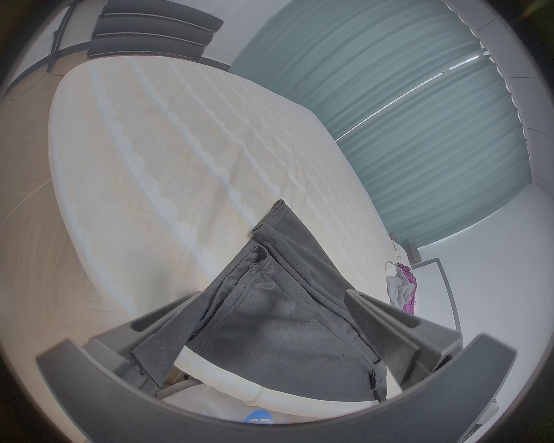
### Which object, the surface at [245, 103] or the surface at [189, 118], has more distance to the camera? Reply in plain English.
Comparing the surface at [189, 118] and the surface at [245, 103], the more distant object is the surface at [245, 103].

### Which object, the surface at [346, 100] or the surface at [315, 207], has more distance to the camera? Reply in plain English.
Comparing the surface at [315, 207] and the surface at [346, 100], the more distant object is the surface at [346, 100].

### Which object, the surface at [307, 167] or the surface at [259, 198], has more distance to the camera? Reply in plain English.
Comparing the surface at [259, 198] and the surface at [307, 167], the more distant object is the surface at [307, 167].

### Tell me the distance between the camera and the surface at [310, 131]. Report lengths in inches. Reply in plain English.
The surface at [310, 131] has a depth from the camera of 24.0 inches.

